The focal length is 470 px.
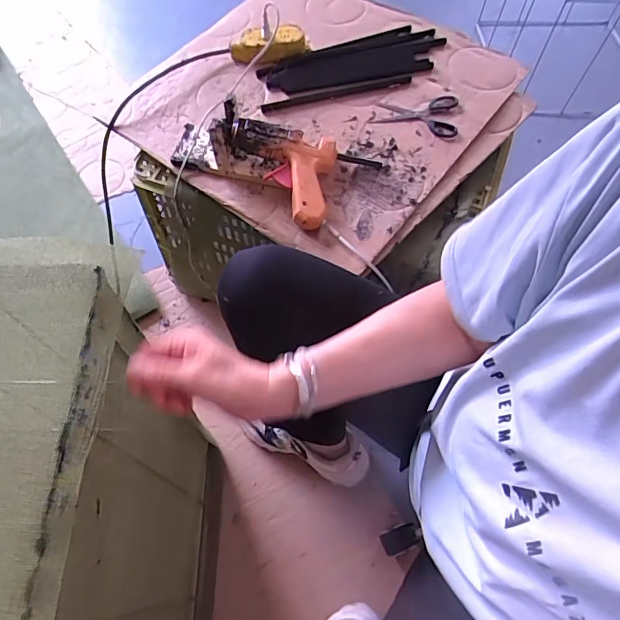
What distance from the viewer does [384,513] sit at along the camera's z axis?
83.9 cm

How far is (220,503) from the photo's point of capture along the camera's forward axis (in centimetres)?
83.4

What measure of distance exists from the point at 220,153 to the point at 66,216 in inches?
22.89

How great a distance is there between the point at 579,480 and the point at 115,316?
352 millimetres

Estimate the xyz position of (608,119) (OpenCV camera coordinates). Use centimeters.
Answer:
(16.1, -10.3, 26.8)

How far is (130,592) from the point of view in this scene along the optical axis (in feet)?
1.491

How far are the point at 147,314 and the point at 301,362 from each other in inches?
26.24

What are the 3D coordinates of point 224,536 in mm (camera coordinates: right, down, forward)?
(-151, 398, 815)

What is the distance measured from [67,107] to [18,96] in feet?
0.455

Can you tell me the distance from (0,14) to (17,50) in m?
0.234

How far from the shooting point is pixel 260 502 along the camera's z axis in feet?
2.742

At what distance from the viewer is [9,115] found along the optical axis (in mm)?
1240

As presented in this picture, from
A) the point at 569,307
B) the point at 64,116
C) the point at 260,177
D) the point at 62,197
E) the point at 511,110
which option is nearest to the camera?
the point at 569,307

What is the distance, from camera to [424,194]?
73.4 centimetres

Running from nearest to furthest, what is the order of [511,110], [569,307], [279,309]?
[569,307] < [279,309] < [511,110]

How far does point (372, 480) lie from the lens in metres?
0.857

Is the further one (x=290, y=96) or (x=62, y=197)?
(x=62, y=197)

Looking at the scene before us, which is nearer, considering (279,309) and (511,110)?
(279,309)

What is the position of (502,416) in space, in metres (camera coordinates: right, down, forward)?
(0.133, 0.074, 0.332)

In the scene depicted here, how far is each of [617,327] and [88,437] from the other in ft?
1.133

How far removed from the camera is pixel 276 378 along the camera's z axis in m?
0.396

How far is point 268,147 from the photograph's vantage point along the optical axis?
0.710 meters
